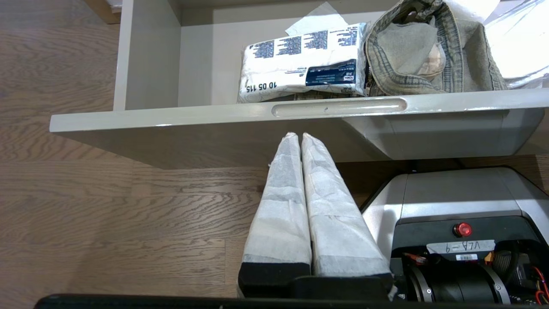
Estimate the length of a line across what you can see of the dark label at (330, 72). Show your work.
Real size ≈ 6.9 cm
Edges: (306, 74), (355, 71)
Size in the image = √((355 - 306)² + (74 - 71)²) = 49 px
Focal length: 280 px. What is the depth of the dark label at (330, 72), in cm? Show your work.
Distance from the camera = focal length · real size / size in the image = 280 · 6.9 / 49 = 39.4 cm
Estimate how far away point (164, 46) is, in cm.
44.9
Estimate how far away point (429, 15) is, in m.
0.428
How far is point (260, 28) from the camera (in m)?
0.519
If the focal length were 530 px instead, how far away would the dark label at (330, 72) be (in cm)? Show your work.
Distance from the camera = focal length · real size / size in the image = 530 · 6.9 / 49 = 74.6 cm
